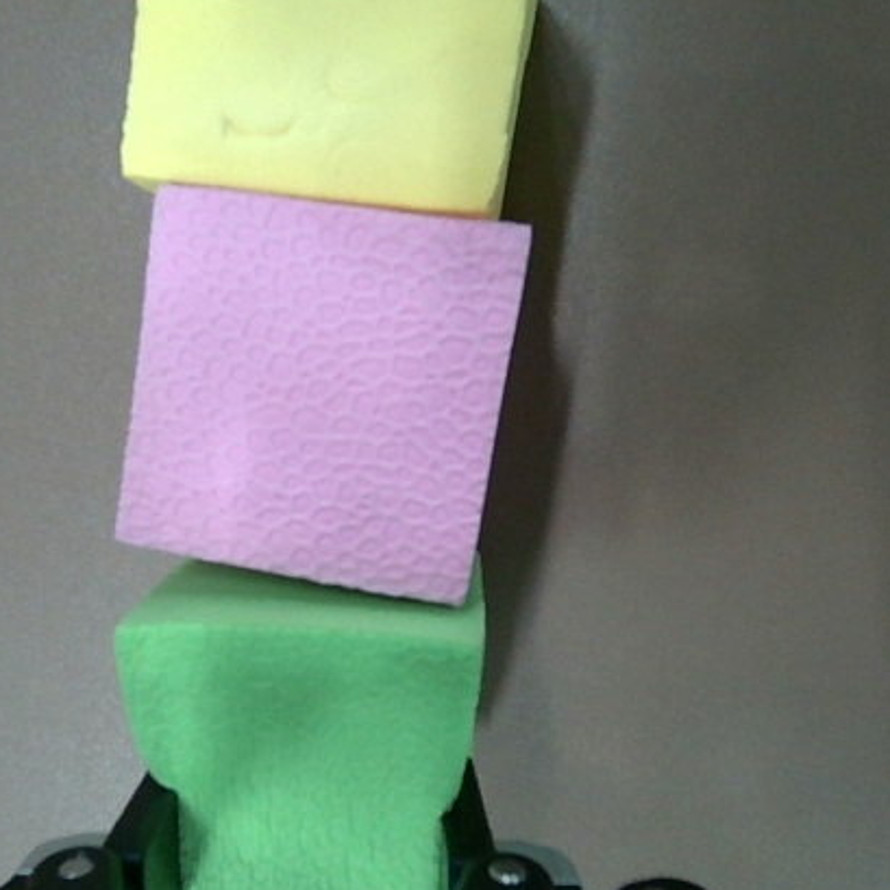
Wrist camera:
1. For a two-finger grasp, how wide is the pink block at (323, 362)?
About 0.059 meters across.
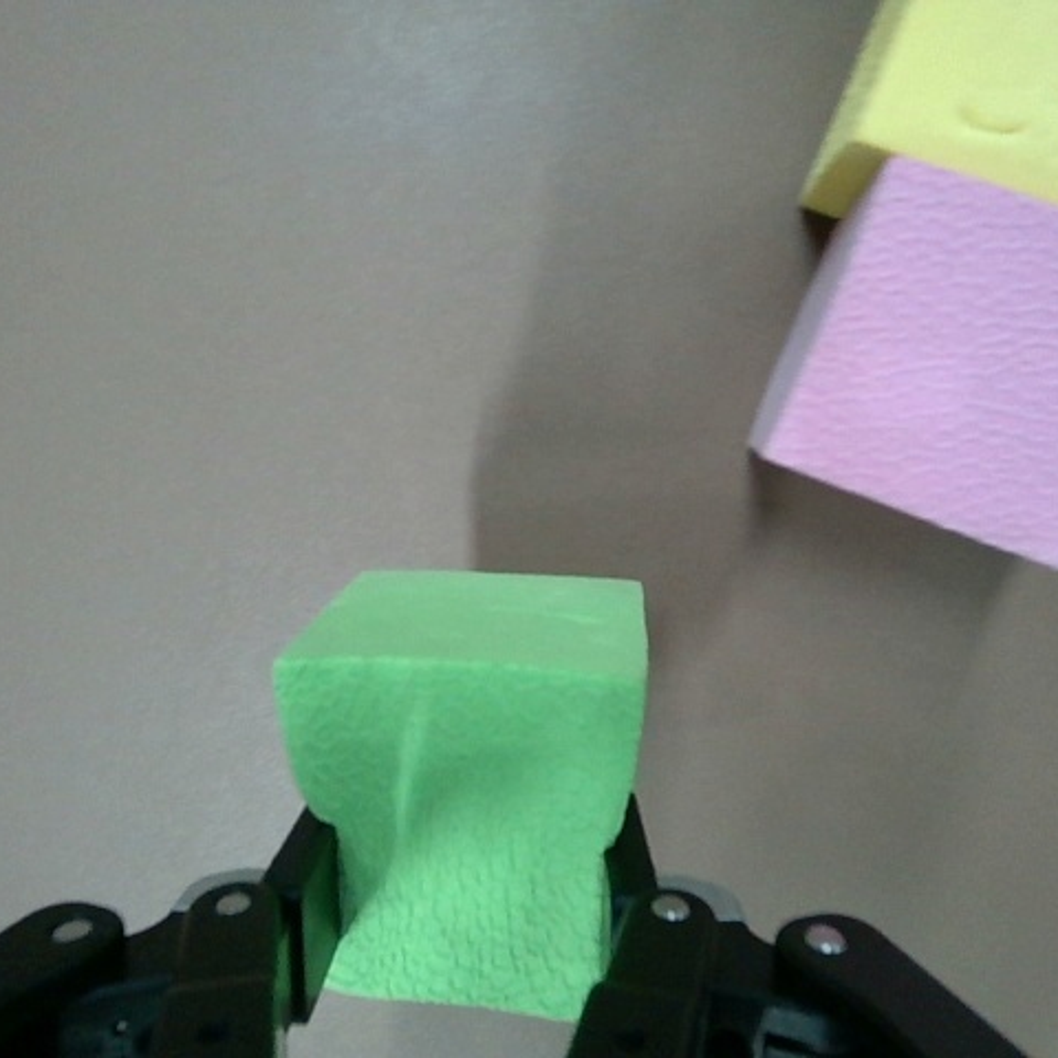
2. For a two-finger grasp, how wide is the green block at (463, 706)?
About 0.052 meters across.
